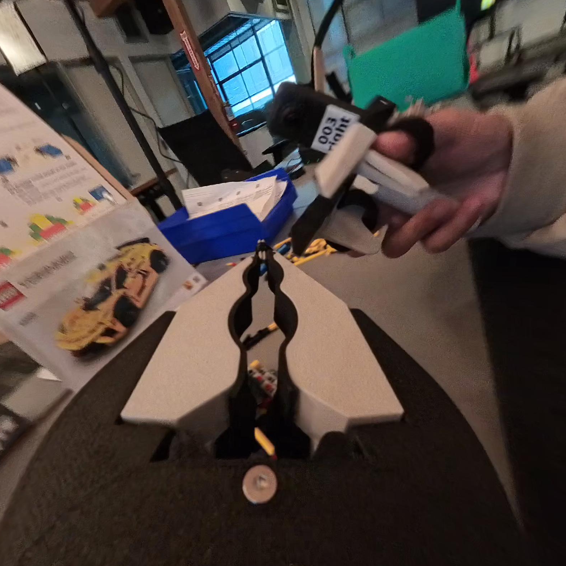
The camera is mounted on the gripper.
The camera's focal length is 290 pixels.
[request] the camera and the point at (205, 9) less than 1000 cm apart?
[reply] yes
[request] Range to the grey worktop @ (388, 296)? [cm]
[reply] 32.7
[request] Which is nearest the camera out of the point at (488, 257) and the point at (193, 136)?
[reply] point at (488, 257)
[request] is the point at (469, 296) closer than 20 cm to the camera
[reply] no
